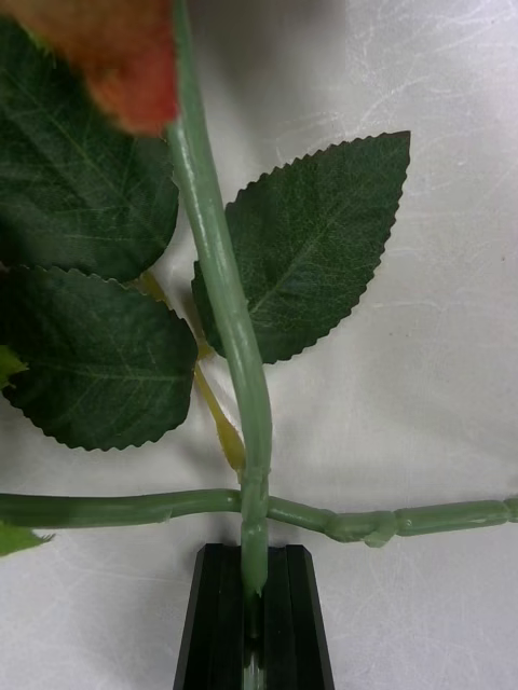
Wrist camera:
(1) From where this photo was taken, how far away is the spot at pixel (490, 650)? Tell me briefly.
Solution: Looks like 11.7cm.
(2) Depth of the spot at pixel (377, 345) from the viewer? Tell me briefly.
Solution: About 9.9cm.
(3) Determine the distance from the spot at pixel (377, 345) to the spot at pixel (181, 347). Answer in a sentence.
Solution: They're about 4.5cm apart.
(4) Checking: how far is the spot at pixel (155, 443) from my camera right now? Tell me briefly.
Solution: About 9.7cm.
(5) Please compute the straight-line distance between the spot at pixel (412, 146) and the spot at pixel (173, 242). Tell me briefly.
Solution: Straight line: 5.6cm.
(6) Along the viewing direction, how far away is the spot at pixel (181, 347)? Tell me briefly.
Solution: 8.4cm or so.
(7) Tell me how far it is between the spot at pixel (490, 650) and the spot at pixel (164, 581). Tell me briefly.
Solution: Somewhere around 9.3cm.
